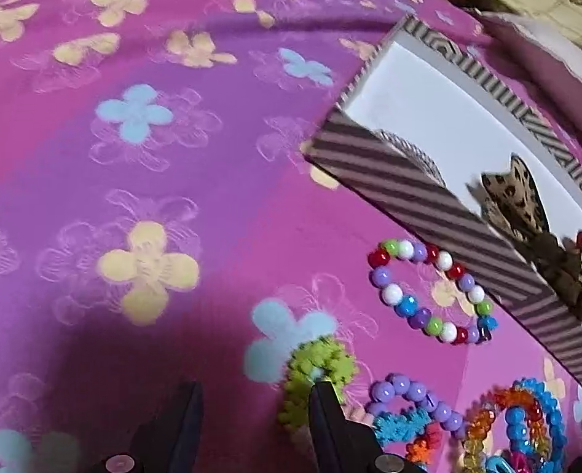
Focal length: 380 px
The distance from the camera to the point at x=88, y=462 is 9.6 cm.
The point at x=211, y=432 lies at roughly 11.7 cm from the camera.
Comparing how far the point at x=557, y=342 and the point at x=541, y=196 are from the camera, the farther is the point at x=541, y=196.
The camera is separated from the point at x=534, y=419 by 16.3 cm.
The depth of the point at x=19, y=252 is 12.1 cm.
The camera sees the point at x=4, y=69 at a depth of 15.8 cm.
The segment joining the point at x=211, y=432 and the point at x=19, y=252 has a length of 10.3 cm.
